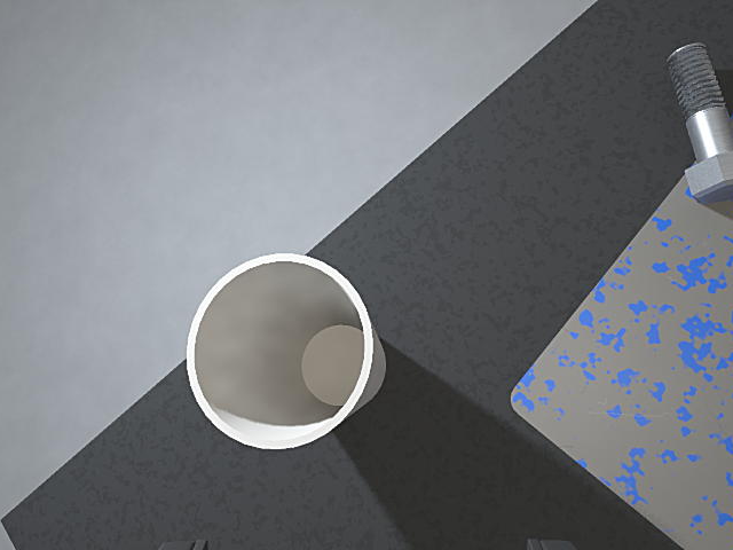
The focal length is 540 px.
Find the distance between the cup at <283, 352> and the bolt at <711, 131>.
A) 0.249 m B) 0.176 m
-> A
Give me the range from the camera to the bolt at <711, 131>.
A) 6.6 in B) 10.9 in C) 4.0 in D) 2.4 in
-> B
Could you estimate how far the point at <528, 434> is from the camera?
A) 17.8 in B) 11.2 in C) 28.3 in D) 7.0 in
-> B
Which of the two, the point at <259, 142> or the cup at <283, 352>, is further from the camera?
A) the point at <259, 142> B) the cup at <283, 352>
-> A
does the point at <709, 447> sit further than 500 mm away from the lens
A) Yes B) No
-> B
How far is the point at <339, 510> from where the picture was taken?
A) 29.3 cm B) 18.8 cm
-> A
